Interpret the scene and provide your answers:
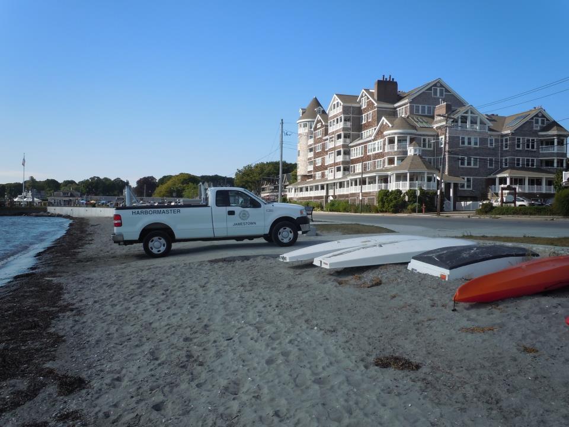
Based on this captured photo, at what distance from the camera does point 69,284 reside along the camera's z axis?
980 centimetres

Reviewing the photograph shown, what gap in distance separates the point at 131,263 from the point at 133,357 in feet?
25.1

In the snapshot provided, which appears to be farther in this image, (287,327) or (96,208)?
(96,208)

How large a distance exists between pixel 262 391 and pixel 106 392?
60.0 inches

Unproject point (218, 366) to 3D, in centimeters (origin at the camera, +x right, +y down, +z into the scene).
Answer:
(-72, 166, 473)

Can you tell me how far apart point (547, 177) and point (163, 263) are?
58032 millimetres

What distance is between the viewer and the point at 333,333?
557 cm

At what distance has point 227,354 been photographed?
506cm

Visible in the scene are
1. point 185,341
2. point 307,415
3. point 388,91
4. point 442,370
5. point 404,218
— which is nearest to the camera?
point 307,415

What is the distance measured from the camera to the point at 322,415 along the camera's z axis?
11.9ft

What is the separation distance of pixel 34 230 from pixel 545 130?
6290cm

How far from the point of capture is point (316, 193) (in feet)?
253

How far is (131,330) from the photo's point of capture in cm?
618

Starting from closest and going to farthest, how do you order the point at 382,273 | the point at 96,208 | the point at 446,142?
the point at 382,273
the point at 446,142
the point at 96,208

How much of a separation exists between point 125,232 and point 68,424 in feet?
30.4

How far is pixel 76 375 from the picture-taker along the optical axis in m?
4.71

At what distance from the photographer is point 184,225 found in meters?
13.0

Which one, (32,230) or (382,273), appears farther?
(32,230)

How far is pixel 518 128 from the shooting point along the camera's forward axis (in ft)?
192

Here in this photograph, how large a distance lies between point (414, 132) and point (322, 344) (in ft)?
177

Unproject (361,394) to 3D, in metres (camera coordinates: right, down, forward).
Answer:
(0.69, 1.63, 3.95)

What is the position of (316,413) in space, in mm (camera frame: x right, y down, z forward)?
(266, 1678, 3666)

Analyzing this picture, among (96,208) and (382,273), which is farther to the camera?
(96,208)
